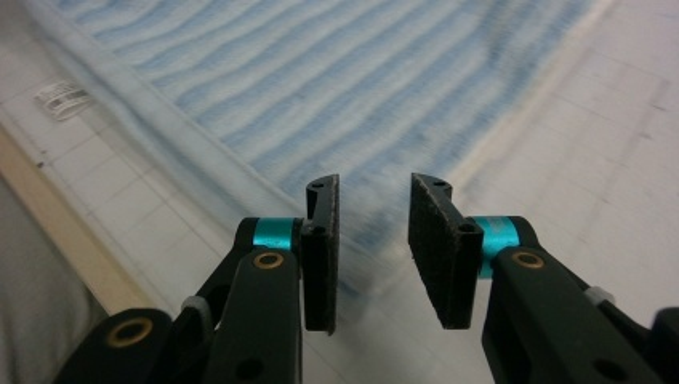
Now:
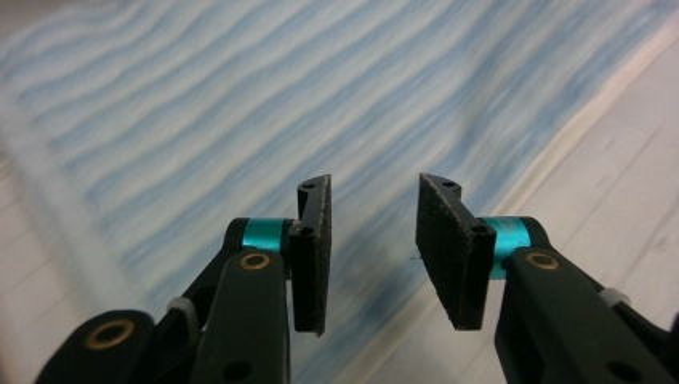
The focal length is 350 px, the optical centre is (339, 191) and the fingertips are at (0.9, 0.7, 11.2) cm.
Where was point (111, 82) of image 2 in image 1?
[175, 27]
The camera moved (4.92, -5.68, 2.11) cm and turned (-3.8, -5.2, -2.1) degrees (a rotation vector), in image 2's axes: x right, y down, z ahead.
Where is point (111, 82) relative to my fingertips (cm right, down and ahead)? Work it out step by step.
In image 1: (175, 27)
Lens distortion: small
Corrected for the turn = (175, 27) rotated by (3.8, 5.2, 2.1) degrees = (214, -1)
Parallax in x = 214 - 111 = 103 px
Pixels from centre = 214 - 339 = -125 px
Depth = (focal length * move right - pixels from centre * move ahead) / parallax = (350 * 4.92 - (-125) * 2.11) / 103 = (1722 - (-263.75)) / 103 = 1985.75 / 103 = 19.3 cm
Right of the camera ~ -12.8 cm
Down from the camera ~ -6.1 cm
Offset = (right, down, depth) - fingertips = (-12.8, -6.1, 19.3) - (0.9, 0.7, 11.2) = (-13.7, -6.8, 8.1) cm
Between the fingers? no
